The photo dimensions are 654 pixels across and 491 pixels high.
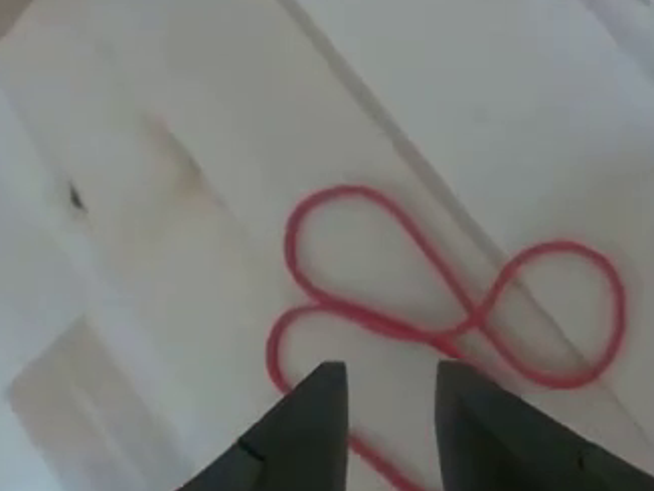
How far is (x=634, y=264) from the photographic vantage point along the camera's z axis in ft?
0.430

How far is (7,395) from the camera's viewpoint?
186 mm

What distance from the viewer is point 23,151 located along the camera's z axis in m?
0.181

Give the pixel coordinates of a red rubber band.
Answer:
[449, 329]

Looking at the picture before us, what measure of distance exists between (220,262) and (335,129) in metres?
0.043

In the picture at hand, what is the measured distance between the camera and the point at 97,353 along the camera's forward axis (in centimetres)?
17.5

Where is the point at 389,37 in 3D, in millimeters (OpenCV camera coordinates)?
(14, -46, 147)

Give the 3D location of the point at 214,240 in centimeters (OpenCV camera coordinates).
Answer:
(-2.8, -0.1, 16.2)

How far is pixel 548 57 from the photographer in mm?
136

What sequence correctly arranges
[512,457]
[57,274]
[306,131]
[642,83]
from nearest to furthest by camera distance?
[512,457] → [642,83] → [306,131] → [57,274]

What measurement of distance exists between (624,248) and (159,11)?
0.402 ft

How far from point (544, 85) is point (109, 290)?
0.387 ft

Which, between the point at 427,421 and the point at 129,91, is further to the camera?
the point at 129,91

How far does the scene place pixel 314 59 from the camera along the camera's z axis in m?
0.153

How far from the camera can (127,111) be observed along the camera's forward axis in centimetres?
17.0

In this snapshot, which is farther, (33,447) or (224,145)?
(33,447)

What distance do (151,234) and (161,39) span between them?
4.9cm

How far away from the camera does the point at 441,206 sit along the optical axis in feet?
0.471
